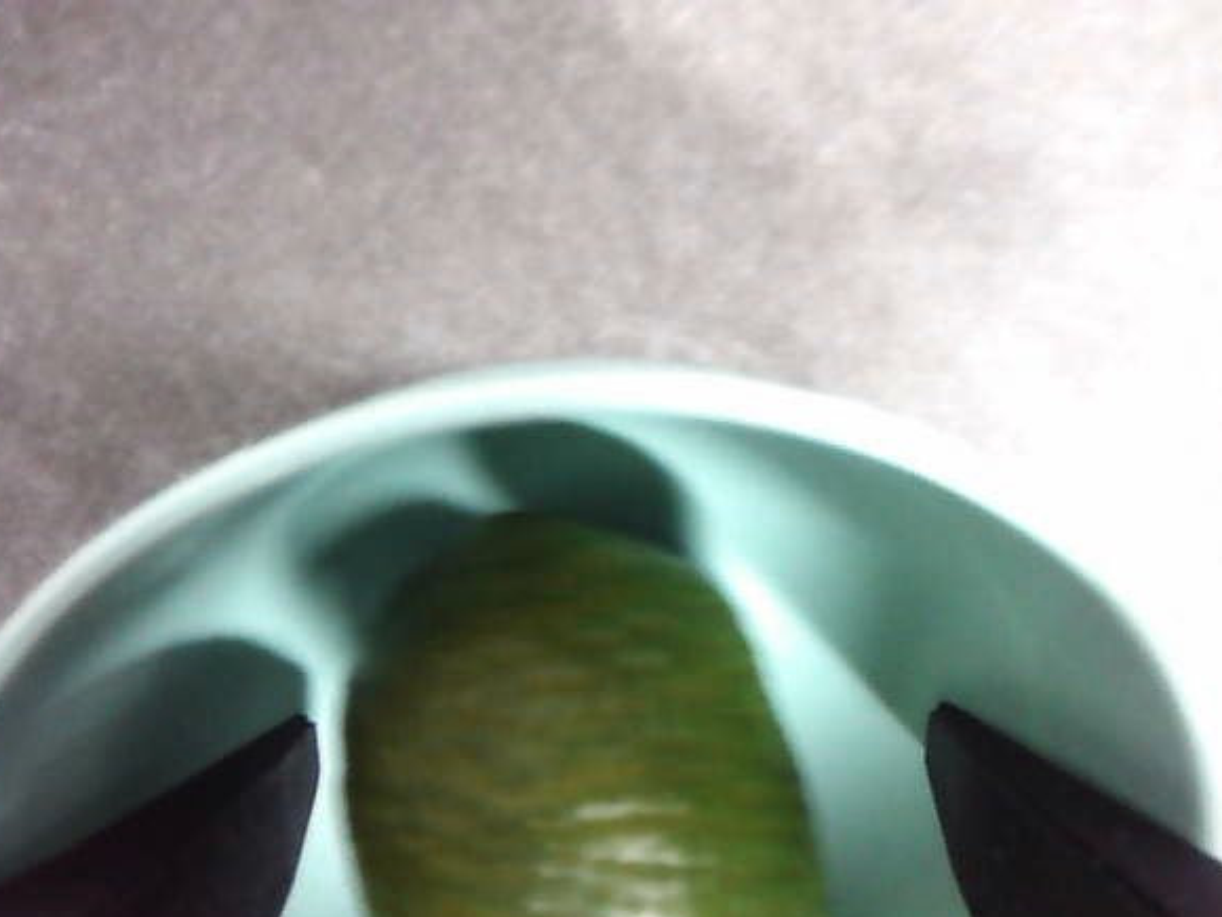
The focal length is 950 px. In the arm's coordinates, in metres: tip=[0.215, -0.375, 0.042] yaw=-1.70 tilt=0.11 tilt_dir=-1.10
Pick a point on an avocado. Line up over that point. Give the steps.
Avocado: pixel (580, 793)
Going straight down, the gripper lands at: (634, 736)
Error right in the picture ~ -0.008 m
Error up in the picture ~ 0.010 m (measured parallel to the ground, though from here the point appears below the landing spot)
Picture right, in the arm's axes = (cos(yaw), sin(yaw)) = (cos(-1.70), sin(-1.70)) = (-0.129, -0.992)
Picture up, in the arm's axes = (-sin(yaw), cos(yaw)) = (0.992, -0.129)
Move = error right * picture right + error up * picture up = -0.008 * (-0.129, -0.992) + 0.010 * (0.992, -0.129) = (0.011, 0.007) m
Target = tip + move = (0.215, -0.375) + (0.011, 0.007) = (0.226, -0.368) m
Distance to move = sqrt(0.011**2 + 0.007**2) = 0.013 m
Lined up before the move (within 0.02 m)? 0.013 < 0.02, so yes
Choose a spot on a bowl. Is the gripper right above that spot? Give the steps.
Bowl: pixel (190, 525)
Going straight down, the gripper lands at: (634, 736)
Error right in the picture ~ -0.054 m
Error up in the picture ~ 0.027 m
Picture right, in the arm's axes = (cos(yaw), sin(yaw)) = (cos(-1.70), sin(-1.70)) = (-0.129, -0.992)
Picture up, in the arm's axes = (-sin(yaw), cos(yaw)) = (0.992, -0.129)
Move = error right * picture right + error up * picture up = -0.054 * (-0.129, -0.992) + 0.027 * (0.992, -0.129) = (0.034, 0.050) m
Target = tip + move = (0.215, -0.375) + (0.034, 0.050) = (0.249, -0.325) m
Distance to move = sqrt(0.034**2 + 0.050**2) = 0.060 m
Lined up (within 0.02 m)? 0.060 >= 0.02, so no
